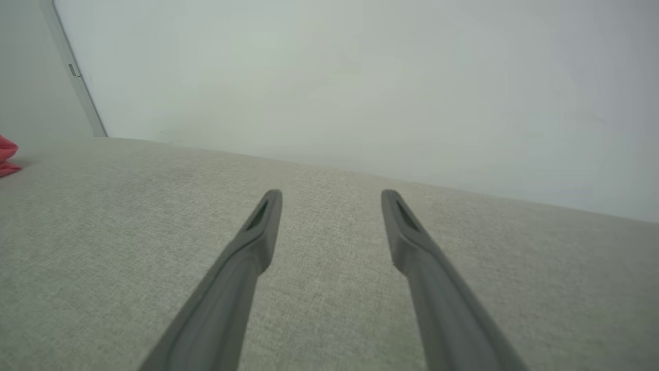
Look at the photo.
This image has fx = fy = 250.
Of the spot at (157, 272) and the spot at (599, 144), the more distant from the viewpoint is the spot at (599, 144).
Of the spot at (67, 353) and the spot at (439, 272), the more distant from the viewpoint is the spot at (67, 353).
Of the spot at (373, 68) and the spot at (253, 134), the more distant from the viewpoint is the spot at (253, 134).
